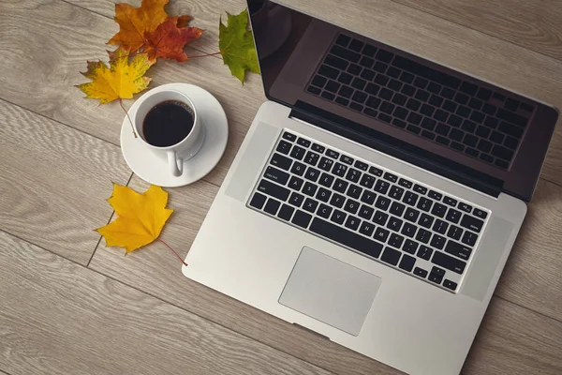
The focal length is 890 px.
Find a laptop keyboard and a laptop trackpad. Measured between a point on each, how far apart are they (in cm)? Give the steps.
Laptop keyboard: pixel (370, 210), depth ≈ 109.0 cm
Laptop trackpad: pixel (330, 291), depth ≈ 108.6 cm
Offset in the image plane ≈ 11.0 cm
Depth offset = 109.0 − 108.6 = 0.4 cm
Straight-line distance = √(offset in the image plane² + depth offset²) = √(11.0² + 0.4²) = 11.0 cm
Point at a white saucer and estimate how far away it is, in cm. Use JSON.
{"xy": [192, 165], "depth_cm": 112.9}
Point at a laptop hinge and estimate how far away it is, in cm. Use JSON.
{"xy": [396, 149], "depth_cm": 108.9}
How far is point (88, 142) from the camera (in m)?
1.173
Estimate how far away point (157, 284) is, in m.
1.120
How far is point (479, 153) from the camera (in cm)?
103.5
